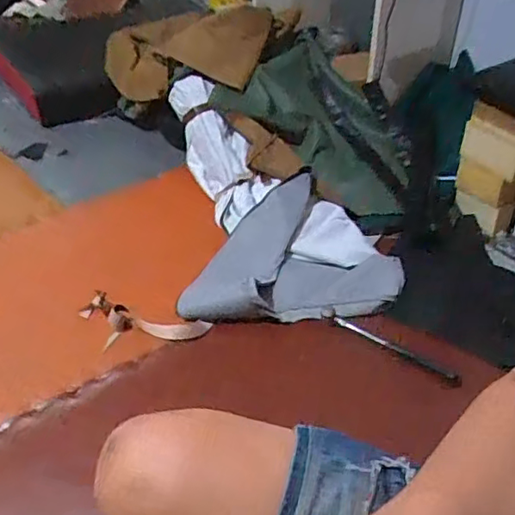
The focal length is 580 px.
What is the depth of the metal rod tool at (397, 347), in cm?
106.5
